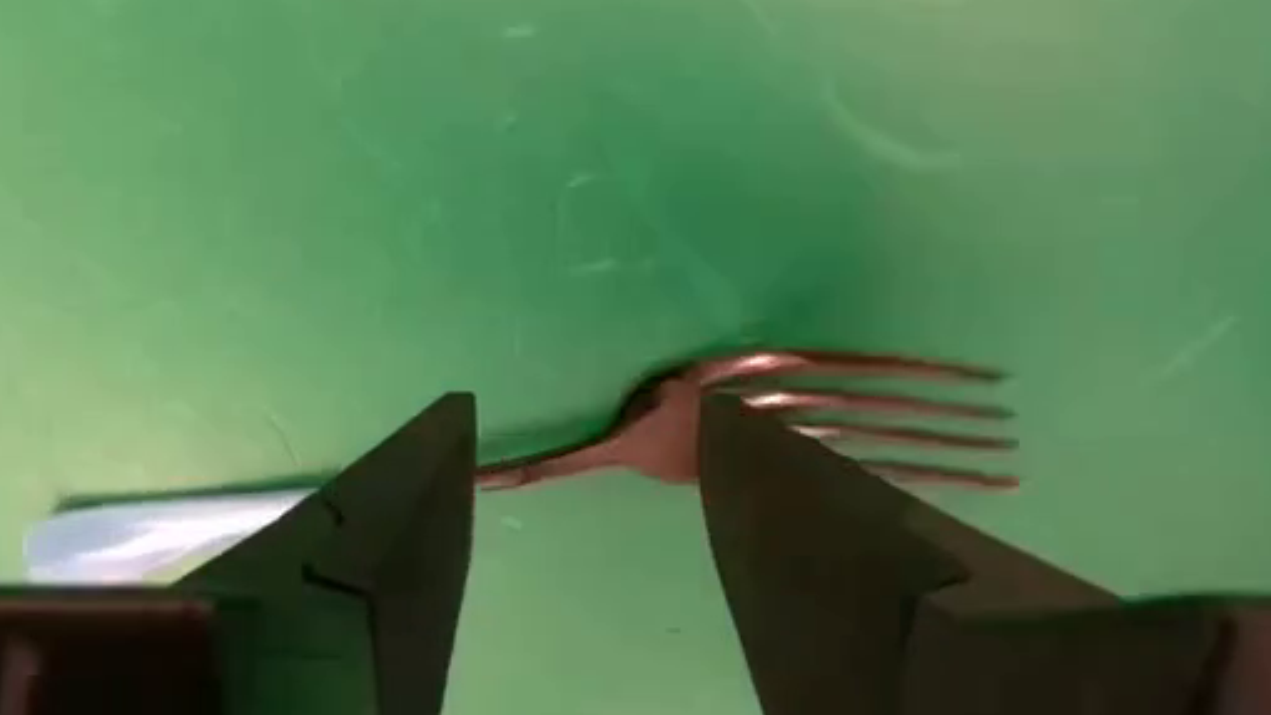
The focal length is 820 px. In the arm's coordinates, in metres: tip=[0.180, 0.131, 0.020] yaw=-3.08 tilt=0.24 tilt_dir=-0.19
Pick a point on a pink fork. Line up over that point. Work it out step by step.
Pink fork: pixel (646, 444)
Spot straight below the gripper: (620, 350)
Gap right in the picture: about 0.006 m
Gap up in the picture: about -0.015 m
Picture right, in the arm's axes = (cos(yaw), sin(yaw)) = (cos(-3.08), sin(-3.08)) = (-0.998, -0.062)
Picture up, in the arm's axes = (-sin(yaw), cos(yaw)) = (0.062, -0.998)
Move = gap right * picture right + gap up * picture up = 0.006 * (-0.998, -0.062) + (-0.015) * (0.062, -0.998) = (-0.007, 0.015) m
Goal = tip + move = (0.180, 0.131) + (-0.007, 0.015) = (0.173, 0.146) m
Distance to move = sqrt((-0.007)^2 + 0.015^2) = 0.017 m
Already lined up (within 0.02 m)? 0.017 < 0.02, so yes
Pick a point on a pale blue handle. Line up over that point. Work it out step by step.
Pale blue handle: pixel (98, 546)
Spot straight below the gripper: (620, 350)
Gap right in the picture: about -0.110 m
Gap up in the picture: about -0.056 m
Picture right, in the arm's axes = (cos(yaw), sin(yaw)) = (cos(-3.08), sin(-3.08)) = (-0.998, -0.062)
Picture up, in the arm's axes = (-sin(yaw), cos(yaw)) = (0.062, -0.998)
Move = gap right * picture right + gap up * picture up = -0.110 * (-0.998, -0.062) + (-0.056) * (0.062, -0.998) = (0.106, 0.063) m
Goal = tip + move = (0.180, 0.131) + (0.106, 0.063) = (0.286, 0.194) m
Distance to move = sqrt(0.106^2 + 0.063^2) = 0.123 m
Already lined up (within 0.02 m)? 0.123 >= 0.02, so no
